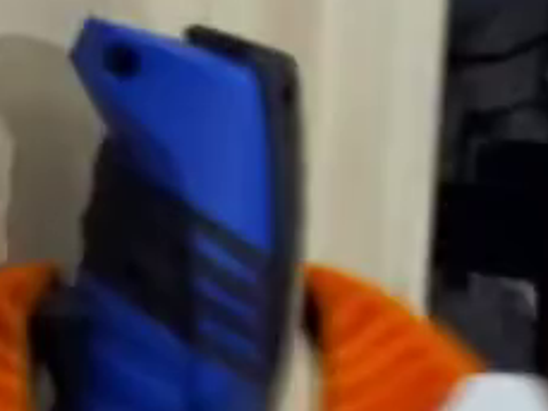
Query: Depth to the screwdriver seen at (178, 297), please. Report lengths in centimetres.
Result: The camera is 16.5 cm from the screwdriver seen at (178, 297).
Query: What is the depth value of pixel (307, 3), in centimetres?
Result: It's 26.3 cm away.
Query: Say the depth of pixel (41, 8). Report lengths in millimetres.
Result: 184 mm.
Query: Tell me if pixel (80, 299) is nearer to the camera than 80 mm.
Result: no
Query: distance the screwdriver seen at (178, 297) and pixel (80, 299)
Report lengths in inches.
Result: Close to 0.8 in.
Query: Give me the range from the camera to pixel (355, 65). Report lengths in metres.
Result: The camera is 0.292 m from pixel (355, 65).
